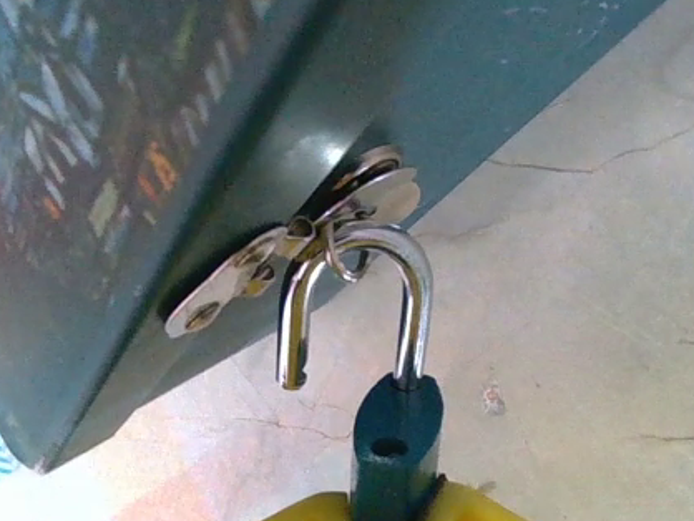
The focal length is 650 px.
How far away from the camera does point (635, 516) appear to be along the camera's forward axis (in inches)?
4.80

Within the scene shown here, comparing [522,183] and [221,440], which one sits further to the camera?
[221,440]

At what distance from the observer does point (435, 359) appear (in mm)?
146

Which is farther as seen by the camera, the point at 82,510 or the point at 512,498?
the point at 82,510

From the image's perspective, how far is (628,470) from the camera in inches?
4.71

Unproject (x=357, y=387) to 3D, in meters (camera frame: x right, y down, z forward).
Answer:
(0.003, 0.033, 0.170)

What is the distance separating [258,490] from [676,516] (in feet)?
0.504

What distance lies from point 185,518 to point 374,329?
191mm

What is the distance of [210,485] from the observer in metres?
0.262

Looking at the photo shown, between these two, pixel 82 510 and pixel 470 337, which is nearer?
pixel 470 337

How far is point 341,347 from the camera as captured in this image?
0.553ft

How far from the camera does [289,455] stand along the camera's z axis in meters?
0.208

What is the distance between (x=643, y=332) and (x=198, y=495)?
219mm

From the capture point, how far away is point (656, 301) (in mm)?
104

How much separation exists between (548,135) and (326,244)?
0.162 ft

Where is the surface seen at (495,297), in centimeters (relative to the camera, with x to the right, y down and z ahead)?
(2.9, 0.7, 12.8)

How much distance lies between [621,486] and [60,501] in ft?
1.453

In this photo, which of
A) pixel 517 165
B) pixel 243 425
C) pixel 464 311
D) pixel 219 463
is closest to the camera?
pixel 517 165

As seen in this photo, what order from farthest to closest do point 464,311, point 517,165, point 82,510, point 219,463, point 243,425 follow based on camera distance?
point 82,510
point 219,463
point 243,425
point 464,311
point 517,165

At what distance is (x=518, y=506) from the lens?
0.143m

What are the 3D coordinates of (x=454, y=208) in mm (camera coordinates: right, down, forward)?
(21, -10, 127)

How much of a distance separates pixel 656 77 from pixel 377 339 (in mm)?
87

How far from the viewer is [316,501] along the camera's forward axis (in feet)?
0.281
